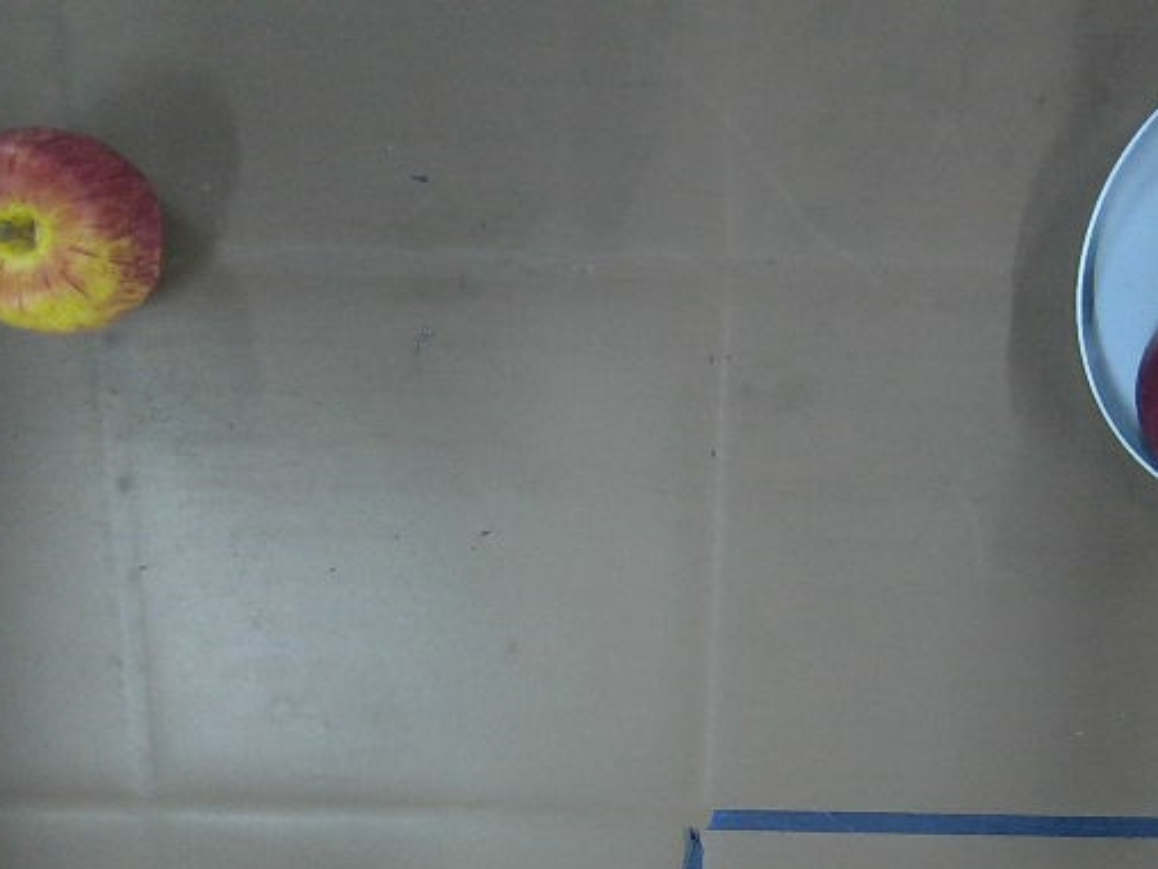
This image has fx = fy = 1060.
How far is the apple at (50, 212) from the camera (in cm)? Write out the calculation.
Physical span: about 6.8 cm
Edge pixels: (50, 128), (50, 331)
Span in pixels = 331 - 128 = 203 px
Depth = focal length * physical span / span in pixels = 1060 * 6.8 / 203 = 35.5 cm
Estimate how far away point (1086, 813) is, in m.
0.47
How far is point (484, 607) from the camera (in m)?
0.45
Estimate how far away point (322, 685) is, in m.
0.46
